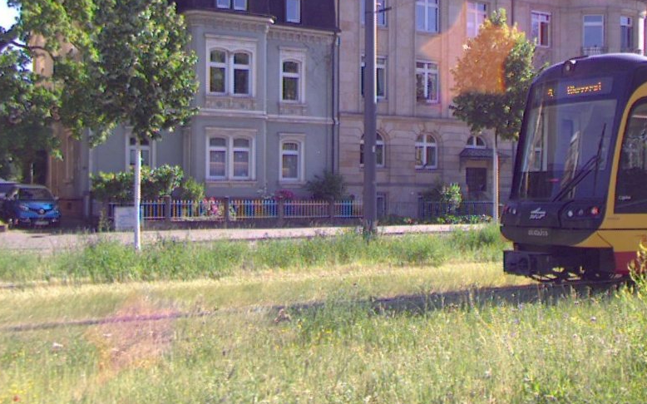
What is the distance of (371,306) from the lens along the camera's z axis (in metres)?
10.0

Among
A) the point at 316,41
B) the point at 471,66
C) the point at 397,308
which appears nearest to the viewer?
the point at 397,308

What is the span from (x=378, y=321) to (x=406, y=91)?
124 ft

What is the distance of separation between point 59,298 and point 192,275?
9.66 feet

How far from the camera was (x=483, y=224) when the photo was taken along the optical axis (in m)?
12.2

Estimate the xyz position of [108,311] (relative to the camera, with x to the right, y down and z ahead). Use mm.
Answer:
(-2547, 1248, 9852)

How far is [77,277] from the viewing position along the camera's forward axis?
1283 centimetres

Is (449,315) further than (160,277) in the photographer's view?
No

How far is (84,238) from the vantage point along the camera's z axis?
16.5 m

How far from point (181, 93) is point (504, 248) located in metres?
8.58

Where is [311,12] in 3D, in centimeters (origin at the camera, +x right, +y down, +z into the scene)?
(-61, -936, 4178)

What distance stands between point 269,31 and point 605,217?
103 ft

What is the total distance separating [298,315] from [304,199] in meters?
30.3

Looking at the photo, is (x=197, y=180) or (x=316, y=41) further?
(x=316, y=41)

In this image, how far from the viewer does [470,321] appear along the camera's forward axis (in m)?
7.93

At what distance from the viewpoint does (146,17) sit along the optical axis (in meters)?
17.0

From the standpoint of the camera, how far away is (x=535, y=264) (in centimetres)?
1248

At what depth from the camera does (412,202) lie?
148ft

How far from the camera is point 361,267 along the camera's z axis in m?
13.9

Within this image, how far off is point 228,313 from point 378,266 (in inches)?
213

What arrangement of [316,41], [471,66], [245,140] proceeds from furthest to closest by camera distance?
[316,41]
[245,140]
[471,66]

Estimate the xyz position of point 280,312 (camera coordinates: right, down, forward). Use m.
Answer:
(-0.48, 1.22, 9.50)

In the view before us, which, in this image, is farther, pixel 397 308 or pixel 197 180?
pixel 197 180
